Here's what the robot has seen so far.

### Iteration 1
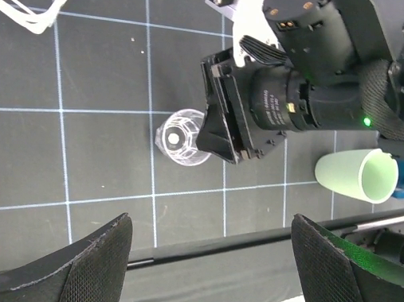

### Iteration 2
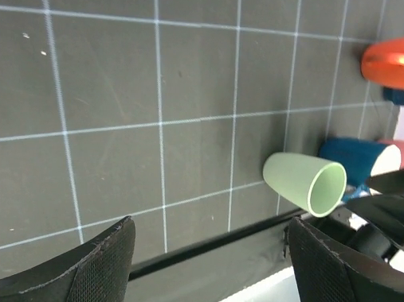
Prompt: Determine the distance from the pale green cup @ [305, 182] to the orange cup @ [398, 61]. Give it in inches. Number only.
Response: 9.6

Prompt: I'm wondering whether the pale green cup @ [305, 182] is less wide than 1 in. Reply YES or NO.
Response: NO

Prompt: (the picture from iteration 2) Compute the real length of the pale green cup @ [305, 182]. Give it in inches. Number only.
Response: 4.8

